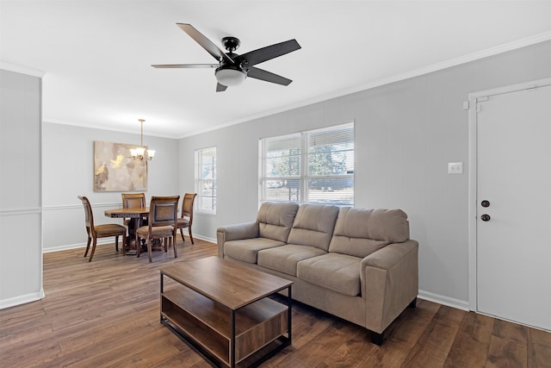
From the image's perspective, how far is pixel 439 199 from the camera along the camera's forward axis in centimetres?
273

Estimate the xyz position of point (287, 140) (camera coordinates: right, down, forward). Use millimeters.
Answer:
(190, -702, 4336)

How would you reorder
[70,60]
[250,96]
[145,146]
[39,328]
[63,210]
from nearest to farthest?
1. [39,328]
2. [70,60]
3. [250,96]
4. [63,210]
5. [145,146]

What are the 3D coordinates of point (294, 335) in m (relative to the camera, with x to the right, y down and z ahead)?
(0.16, 1.21, 2.13)

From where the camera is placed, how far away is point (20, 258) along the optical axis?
2729 millimetres

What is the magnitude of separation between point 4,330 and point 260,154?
3.59 m

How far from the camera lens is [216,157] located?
5.55 metres

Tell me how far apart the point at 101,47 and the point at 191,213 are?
11.2ft

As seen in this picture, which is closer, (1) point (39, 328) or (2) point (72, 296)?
(1) point (39, 328)

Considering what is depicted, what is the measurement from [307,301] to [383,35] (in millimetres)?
2399

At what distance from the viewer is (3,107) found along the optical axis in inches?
104

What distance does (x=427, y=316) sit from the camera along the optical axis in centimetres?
244

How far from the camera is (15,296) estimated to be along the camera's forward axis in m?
2.69

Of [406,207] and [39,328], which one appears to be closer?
[39,328]

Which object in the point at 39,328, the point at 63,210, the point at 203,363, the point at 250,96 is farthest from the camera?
the point at 63,210

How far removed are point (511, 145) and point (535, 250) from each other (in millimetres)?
914

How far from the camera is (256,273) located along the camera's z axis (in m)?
2.26

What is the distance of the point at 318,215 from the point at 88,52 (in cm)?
287

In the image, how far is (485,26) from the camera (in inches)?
82.2

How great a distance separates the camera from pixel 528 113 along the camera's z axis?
229 cm

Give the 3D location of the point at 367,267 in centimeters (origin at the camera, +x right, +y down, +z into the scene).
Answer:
(70, 64, 203)

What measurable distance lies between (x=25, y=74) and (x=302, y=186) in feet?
11.4
